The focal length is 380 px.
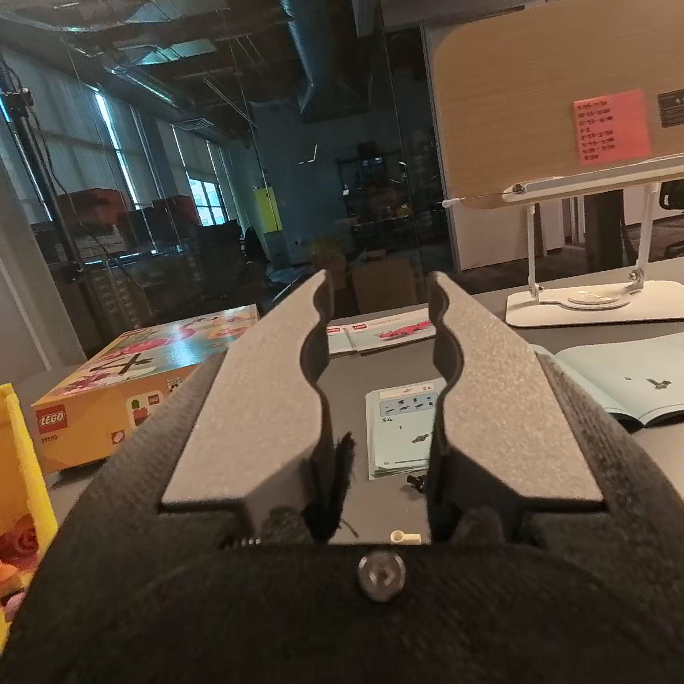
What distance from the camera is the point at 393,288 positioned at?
294.1 centimetres

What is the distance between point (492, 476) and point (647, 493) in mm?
25

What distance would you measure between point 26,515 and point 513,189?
52.6 cm

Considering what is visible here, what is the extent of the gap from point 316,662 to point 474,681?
18mm

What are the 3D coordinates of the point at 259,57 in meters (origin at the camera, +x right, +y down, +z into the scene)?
(-0.930, -3.391, 4.407)

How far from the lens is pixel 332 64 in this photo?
4281mm

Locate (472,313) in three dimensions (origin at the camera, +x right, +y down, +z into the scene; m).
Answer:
(0.038, -0.009, 0.104)

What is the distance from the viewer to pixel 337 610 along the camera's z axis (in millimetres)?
50

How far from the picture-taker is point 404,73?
3.725 m

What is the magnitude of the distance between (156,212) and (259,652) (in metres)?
5.177

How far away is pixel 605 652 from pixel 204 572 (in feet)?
0.163

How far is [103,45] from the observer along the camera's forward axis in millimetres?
3575

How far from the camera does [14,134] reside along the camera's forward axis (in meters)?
3.617

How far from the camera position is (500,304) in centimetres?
55.7

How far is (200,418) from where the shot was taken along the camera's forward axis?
8.2 centimetres

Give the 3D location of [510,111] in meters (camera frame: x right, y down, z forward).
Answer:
(0.211, -0.287, 0.429)

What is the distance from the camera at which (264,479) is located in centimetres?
6.9

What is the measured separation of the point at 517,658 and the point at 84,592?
56 millimetres
